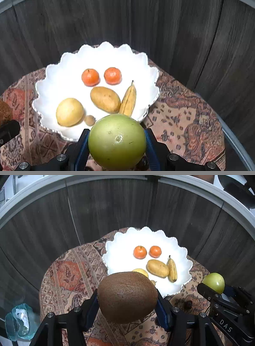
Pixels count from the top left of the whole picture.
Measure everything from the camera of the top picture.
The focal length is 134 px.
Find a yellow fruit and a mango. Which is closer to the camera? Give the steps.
Yellow fruit: pixel (69, 111), depth: about 24.6 cm
Mango: pixel (105, 99), depth: about 27.4 cm
Depths: 24.6 < 27.4
Answer: yellow fruit
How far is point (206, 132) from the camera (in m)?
0.242
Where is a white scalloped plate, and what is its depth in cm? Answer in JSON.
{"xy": [63, 68], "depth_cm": 34.9}
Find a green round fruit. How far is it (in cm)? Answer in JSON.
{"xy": [117, 141], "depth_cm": 8.5}
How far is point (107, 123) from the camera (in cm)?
9.4
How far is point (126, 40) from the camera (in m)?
0.607
